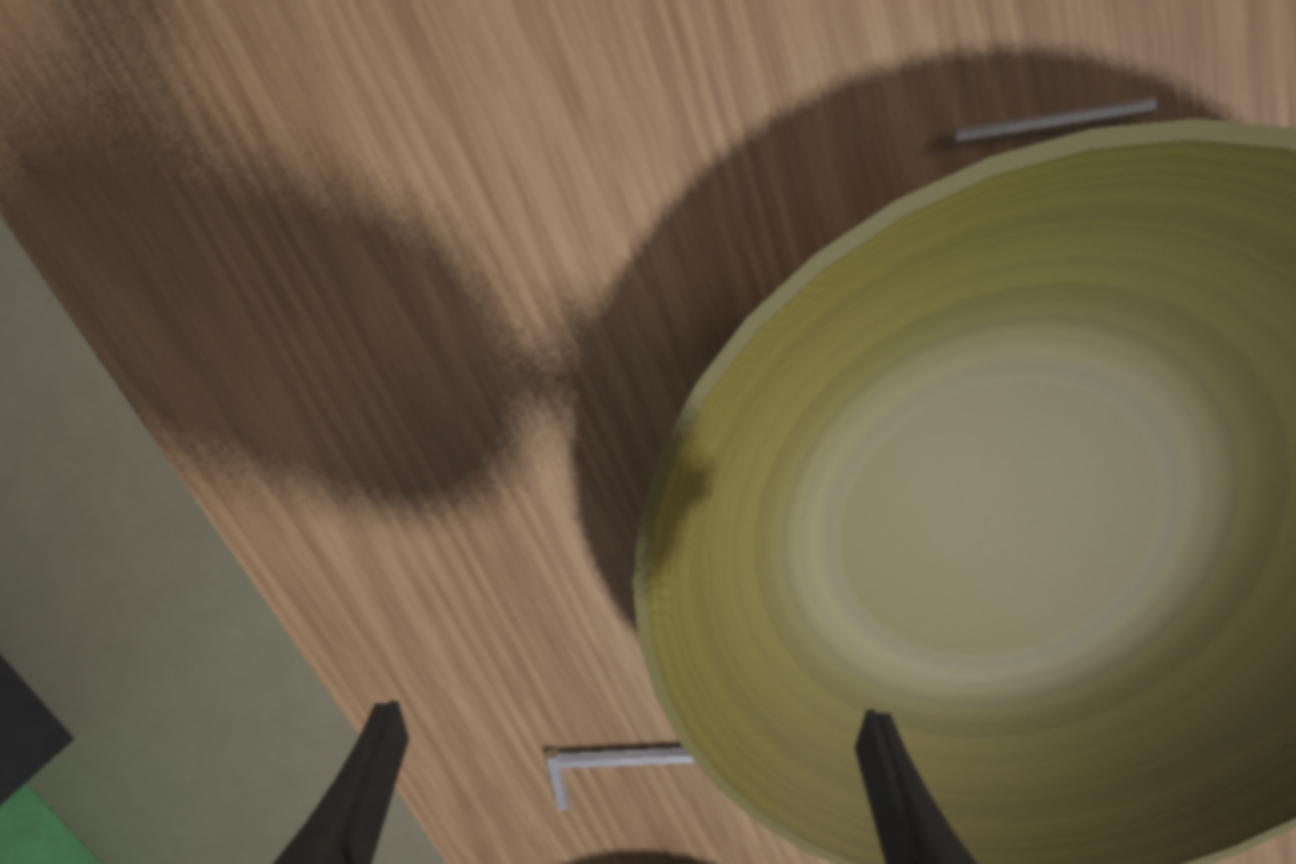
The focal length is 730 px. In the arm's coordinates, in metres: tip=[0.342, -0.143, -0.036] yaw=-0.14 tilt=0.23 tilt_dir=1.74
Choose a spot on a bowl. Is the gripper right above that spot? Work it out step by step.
Bowl: pixel (1103, 504)
Going straight down, the gripper lands at: (647, 585)
Gap right in the picture ≈ 0.114 m
Gap up in the picture ≈ 0.010 m
Picture right, in the arm's axes = (cos(yaw), sin(yaw)) = (cos(-0.14), sin(-0.14)) = (0.990, -0.140)
Picture up, in the arm's axes = (-sin(yaw), cos(yaw)) = (0.140, 0.990)
Move = gap right × picture right + gap up × picture up = 0.114 × (0.990, -0.140) + 0.010 × (0.140, 0.990) = (0.114, -0.006) m
Target = tip + move = (0.342, -0.143) + (0.114, -0.006) = (0.456, -0.149) m
Length of the move = √(0.114² + (-0.006)²) = 0.114 m
Lined up (within 0.02 m)? 0.114 ≥ 0.02, so no
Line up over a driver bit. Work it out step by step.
Driver bit: pixel (1054, 121)
Going straight down, the gripper lands at: (647, 585)
Gap right in the picture ≈ 0.080 m
Gap up in the picture ≈ 0.096 m
Picture right, in the arm's axes = (cos(yaw), sin(yaw)) = (cos(-0.14), sin(-0.14)) = (0.990, -0.140)
Picture up, in the arm's axes = (-sin(yaw), cos(yaw)) = (0.140, 0.990)
Move = gap right × picture right + gap up × picture up = 0.080 × (0.990, -0.140) + 0.096 × (0.140, 0.990) = (0.093, 0.084) m
Target = tip + move = (0.342, -0.143) + (0.093, 0.084) = (0.435, -0.059) m
Length of the move = √(0.093² + 0.084²) = 0.125 m
Lined up before moving (within 0.02 m)? 0.125 ≥ 0.02, so no
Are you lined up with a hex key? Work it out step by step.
Hex key: pixel (605, 759)
Going straight down, the gripper lands at: (647, 585)
Gap right in the picture ≈ -0.014 m
Gap up in the picture ≈ -0.086 m
Picture right, in the arm's axes = (cos(yaw), sin(yaw)) = (cos(-0.14), sin(-0.14)) = (0.990, -0.140)
Picture up, in the arm's axes = (-sin(yaw), cos(yaw)) = (0.140, 0.990)
Move = gap right × picture right + gap up × picture up = -0.014 × (0.990, -0.140) + (-0.086) × (0.140, 0.990) = (-0.026, -0.083) m
Target = tip + move = (0.342, -0.143) + (-0.026, -0.083) = (0.316, -0.226) m
Length of the move = √((-0.026)² + (-0.083)²) = 0.087 m
Lined up (within 0.02 m)? 0.087 ≥ 0.02, so no
